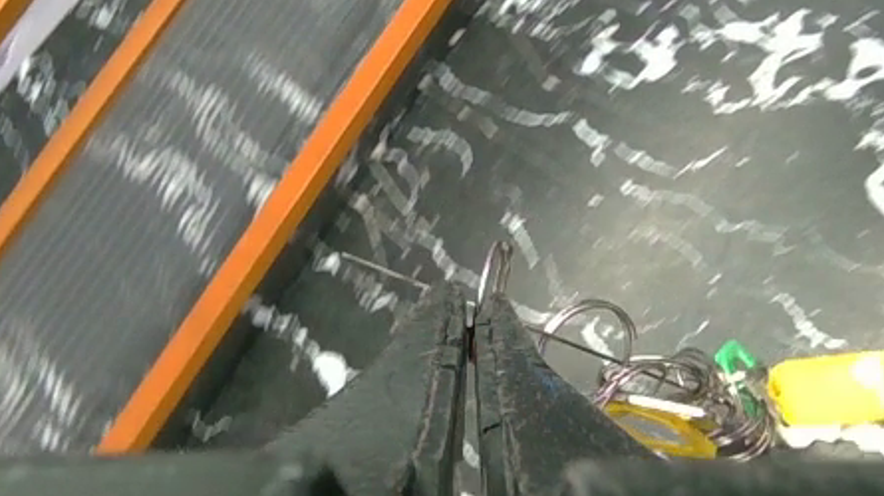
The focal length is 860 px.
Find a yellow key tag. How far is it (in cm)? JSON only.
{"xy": [859, 387], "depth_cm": 27.7}
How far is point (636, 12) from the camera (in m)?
0.38
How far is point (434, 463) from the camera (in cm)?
7.7
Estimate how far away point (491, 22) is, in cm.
41.0
